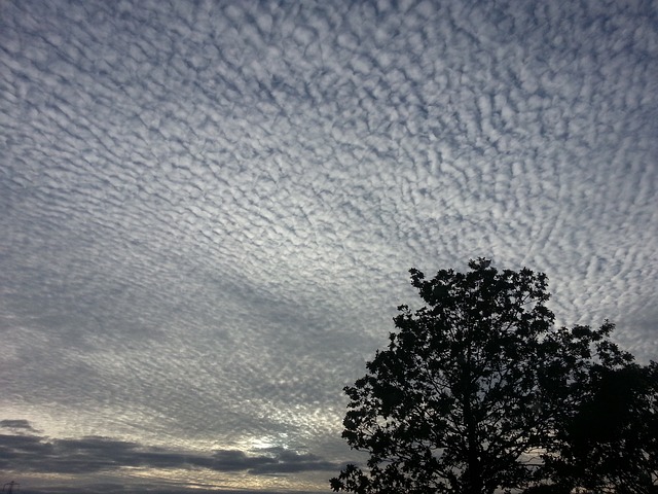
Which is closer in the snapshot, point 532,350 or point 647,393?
point 532,350

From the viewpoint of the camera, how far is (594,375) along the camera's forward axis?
1978 centimetres

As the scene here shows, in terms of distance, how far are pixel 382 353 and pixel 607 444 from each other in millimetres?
11492

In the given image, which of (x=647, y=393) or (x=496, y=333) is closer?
(x=496, y=333)

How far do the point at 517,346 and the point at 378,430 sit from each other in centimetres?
758

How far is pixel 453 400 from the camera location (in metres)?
19.4

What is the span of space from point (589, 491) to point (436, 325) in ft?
39.5

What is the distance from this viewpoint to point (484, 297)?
20.8 metres

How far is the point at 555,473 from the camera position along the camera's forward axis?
19.1 meters

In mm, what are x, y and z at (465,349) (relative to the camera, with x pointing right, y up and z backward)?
(6421, -4822, -20141)

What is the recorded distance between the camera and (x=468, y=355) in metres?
20.0

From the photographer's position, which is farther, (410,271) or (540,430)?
(410,271)

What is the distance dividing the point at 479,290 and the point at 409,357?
4758mm

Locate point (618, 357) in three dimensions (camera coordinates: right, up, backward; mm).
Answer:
(13790, -5266, -20359)

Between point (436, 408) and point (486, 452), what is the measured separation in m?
2.88

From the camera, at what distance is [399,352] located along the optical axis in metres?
20.9

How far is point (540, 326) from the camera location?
2006cm

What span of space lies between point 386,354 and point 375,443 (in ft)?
13.3

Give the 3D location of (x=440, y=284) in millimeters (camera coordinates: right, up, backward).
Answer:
(5666, -1906, -21703)

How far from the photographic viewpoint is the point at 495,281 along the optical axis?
21000 mm

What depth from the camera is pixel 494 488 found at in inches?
749
